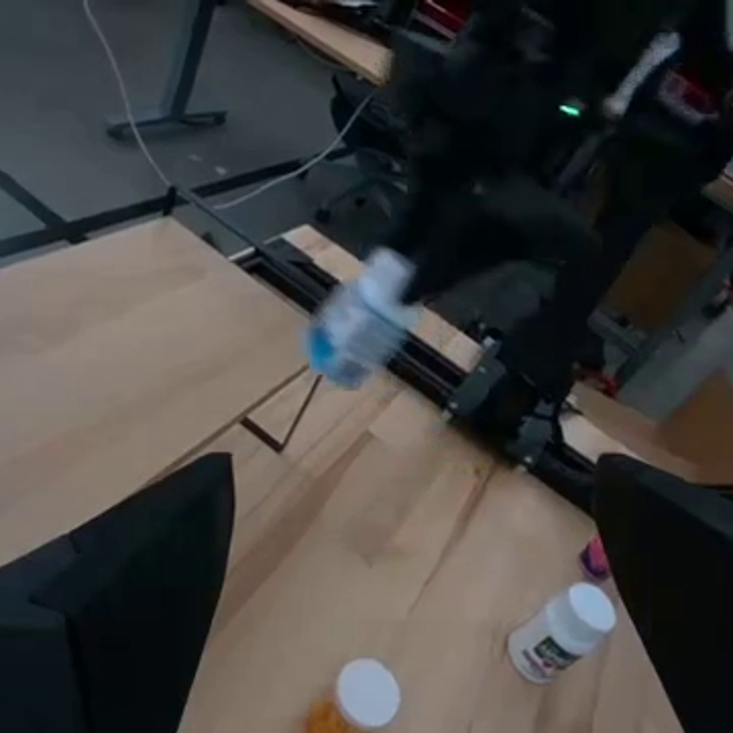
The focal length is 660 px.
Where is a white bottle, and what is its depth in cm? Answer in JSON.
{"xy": [573, 622], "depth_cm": 53.2}
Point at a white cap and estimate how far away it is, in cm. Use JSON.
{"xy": [365, 683], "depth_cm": 44.0}
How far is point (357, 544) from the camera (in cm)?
61.0
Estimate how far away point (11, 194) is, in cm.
226.1
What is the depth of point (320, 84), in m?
4.401
